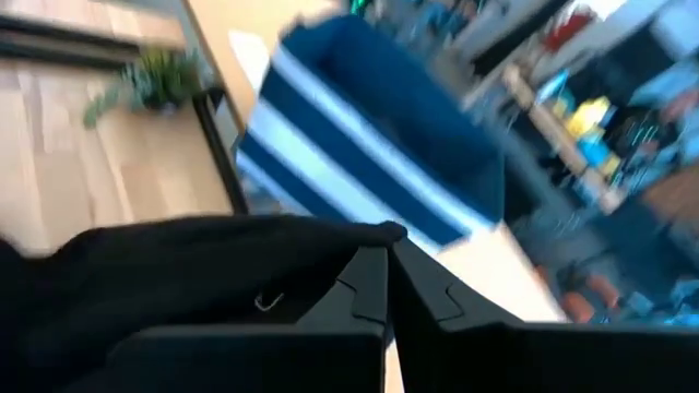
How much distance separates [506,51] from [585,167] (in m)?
2.088

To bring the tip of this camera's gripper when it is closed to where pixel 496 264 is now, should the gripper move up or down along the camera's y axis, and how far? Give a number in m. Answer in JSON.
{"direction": "down", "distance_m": 0.165}

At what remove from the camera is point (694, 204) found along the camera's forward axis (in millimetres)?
2707

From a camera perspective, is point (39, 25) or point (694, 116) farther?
point (694, 116)

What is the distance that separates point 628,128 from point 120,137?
3544mm

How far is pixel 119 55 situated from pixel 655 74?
12.447ft

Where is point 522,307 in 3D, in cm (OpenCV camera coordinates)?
(45.0, 28.6, 90.7)

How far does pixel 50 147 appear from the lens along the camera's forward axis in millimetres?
472

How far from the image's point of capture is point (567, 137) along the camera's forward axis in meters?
2.550

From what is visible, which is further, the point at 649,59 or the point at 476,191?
the point at 649,59

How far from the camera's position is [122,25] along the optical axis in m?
0.653

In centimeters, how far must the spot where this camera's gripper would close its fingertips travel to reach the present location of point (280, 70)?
40.7

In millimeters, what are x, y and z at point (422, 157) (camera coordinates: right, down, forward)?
(153, -80, 732)

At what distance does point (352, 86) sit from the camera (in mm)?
689

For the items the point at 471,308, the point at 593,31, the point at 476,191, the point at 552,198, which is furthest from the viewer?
the point at 593,31

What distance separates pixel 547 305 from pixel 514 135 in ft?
6.867

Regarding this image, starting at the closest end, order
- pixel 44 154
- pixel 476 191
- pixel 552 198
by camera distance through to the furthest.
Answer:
pixel 44 154, pixel 476 191, pixel 552 198

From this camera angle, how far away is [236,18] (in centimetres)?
85.0

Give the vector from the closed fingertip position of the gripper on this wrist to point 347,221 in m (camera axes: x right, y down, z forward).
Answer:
(-0.011, 0.021, 0.467)

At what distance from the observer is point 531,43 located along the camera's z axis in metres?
3.812

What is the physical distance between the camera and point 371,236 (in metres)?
0.101

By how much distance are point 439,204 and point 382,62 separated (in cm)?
31.6

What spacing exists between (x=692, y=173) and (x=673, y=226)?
17.36 inches

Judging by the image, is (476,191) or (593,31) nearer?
(476,191)

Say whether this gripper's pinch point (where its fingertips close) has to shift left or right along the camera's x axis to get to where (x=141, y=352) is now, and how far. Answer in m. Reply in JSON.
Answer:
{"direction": "left", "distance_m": 0.031}

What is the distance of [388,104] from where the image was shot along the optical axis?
2.273 feet

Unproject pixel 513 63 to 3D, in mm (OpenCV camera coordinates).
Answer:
(1863, -1494, 3950)
